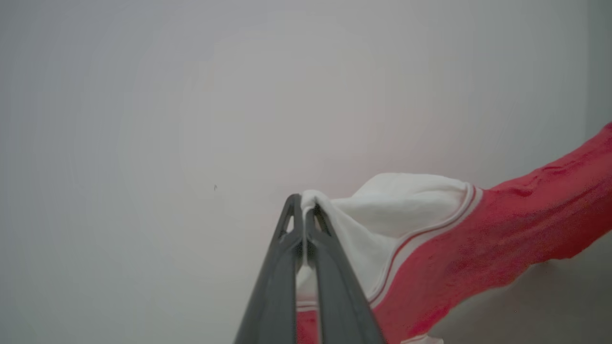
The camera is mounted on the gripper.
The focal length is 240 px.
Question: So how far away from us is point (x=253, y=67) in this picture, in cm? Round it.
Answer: 35 centimetres.

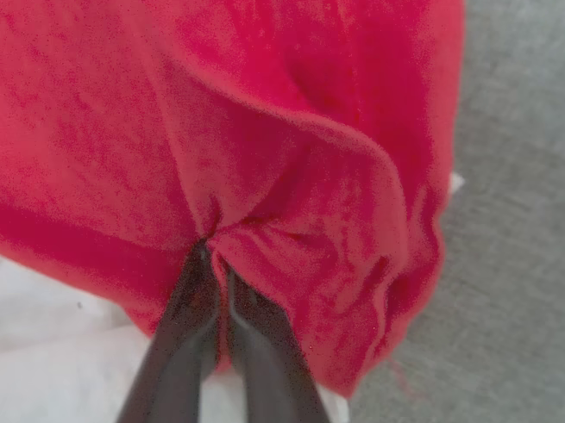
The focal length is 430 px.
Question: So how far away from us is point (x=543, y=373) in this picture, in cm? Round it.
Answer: 8 centimetres.

